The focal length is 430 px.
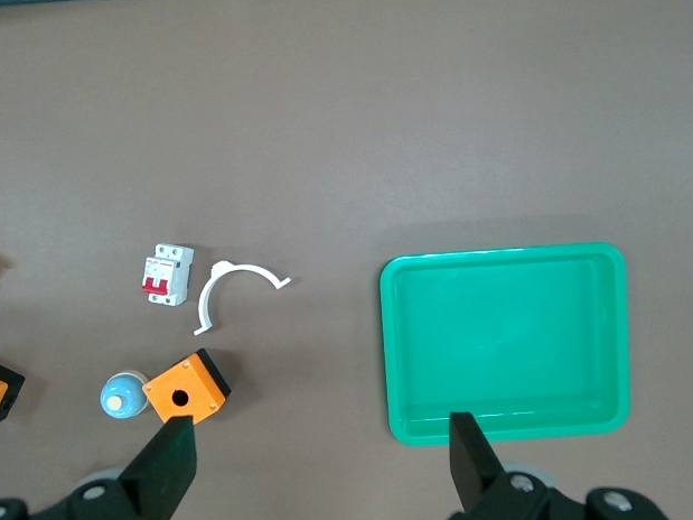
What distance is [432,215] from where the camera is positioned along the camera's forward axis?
1.976ft

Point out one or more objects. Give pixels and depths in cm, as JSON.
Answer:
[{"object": "glossy green tray", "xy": [506, 430], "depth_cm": 59.6}, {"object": "circuit breaker", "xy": [168, 274], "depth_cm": 54.7}]

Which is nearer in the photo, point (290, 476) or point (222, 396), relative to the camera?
point (222, 396)

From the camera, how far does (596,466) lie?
2.032 ft

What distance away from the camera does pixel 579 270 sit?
0.602 meters

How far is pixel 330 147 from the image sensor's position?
599 mm

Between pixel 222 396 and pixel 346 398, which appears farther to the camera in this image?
pixel 346 398

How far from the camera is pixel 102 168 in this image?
60.6 cm

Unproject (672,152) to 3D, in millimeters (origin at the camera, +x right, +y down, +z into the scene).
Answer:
(452, -149, 592)

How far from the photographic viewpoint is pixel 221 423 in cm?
62.5

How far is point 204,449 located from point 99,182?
41.1 centimetres

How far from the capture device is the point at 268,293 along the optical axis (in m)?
0.613

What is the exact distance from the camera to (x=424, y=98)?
1.946ft

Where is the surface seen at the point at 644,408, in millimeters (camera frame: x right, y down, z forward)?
(431, 215, 614)

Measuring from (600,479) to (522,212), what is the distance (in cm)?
40.7

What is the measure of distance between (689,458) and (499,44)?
65.1 centimetres

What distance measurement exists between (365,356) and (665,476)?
18.63 inches
